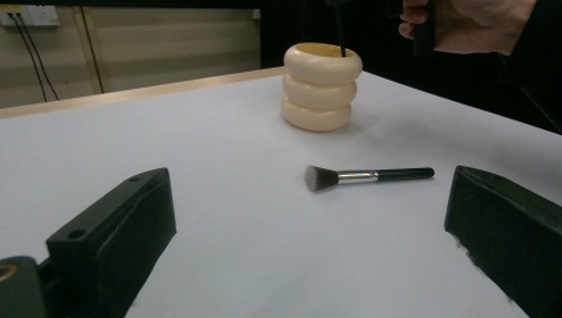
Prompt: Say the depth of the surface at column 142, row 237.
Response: In camera coordinates, the surface at column 142, row 237 has a depth of 72 mm.

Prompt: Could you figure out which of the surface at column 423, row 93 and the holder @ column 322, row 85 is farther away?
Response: Measured from the camera, the farther of the surface at column 423, row 93 and the holder @ column 322, row 85 is the surface at column 423, row 93.

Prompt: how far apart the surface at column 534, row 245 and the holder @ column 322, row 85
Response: The surface at column 534, row 245 and the holder @ column 322, row 85 sit about 307 mm from each other.

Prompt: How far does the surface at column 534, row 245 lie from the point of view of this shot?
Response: The camera is separated from the surface at column 534, row 245 by 63 mm.

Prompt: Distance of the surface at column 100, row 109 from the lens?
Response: Seen from the camera, the surface at column 100, row 109 lies at a depth of 384 mm.

